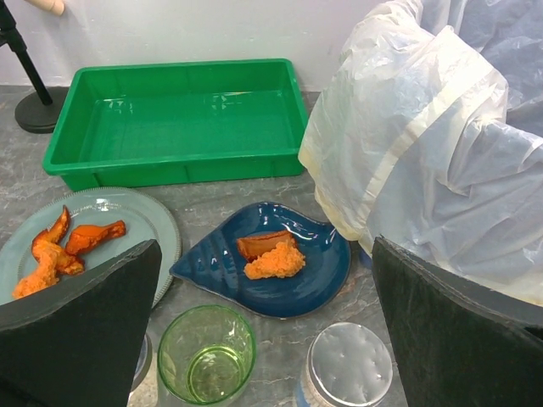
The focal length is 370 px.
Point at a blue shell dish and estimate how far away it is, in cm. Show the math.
Pixel: (210, 266)
Opposite edges: (212, 231), (340, 289)
Span in pixels = √((340 − 212)² + (289 − 231)²) = 141 px
Real span ≈ 16.9 cm
Distance = focal length × real span ÷ span in pixels = 370 × 16.9 ÷ 141 = 44.3 cm
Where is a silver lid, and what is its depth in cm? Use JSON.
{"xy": [348, 358], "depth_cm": 25.3}
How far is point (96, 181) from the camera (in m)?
0.508
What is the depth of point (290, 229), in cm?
47.5
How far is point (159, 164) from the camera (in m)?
0.491
